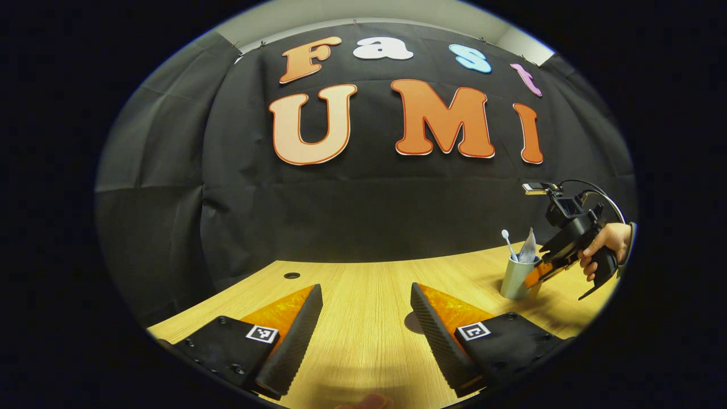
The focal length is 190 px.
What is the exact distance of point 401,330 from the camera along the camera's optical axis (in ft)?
0.85

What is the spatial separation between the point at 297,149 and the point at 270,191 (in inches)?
7.20

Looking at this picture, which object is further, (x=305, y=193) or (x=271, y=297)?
(x=305, y=193)

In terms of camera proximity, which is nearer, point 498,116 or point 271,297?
point 271,297

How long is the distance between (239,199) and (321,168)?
12.44 inches

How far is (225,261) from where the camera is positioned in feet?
1.60

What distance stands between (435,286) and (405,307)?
131mm

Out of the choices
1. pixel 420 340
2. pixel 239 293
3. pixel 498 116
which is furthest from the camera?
pixel 498 116

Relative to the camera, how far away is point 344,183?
0.54 metres

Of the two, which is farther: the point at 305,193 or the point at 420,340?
the point at 305,193

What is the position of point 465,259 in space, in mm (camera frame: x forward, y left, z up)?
(576, -379, -216)

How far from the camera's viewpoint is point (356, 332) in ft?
0.86

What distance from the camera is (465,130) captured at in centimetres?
47.8

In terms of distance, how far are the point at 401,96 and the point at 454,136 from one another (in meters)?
0.22

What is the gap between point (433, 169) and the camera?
0.53 m

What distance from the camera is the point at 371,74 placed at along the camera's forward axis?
0.46 m

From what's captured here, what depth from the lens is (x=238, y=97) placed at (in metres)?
0.45

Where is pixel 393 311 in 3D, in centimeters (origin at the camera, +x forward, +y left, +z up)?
(33.0, -6.6, -25.3)

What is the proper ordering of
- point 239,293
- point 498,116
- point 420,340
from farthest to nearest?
point 498,116 → point 239,293 → point 420,340

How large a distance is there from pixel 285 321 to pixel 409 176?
52.6 cm

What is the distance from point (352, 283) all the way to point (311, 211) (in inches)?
11.14

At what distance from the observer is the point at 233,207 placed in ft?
1.67

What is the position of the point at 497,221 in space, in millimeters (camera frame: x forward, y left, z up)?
(570, -527, -60)
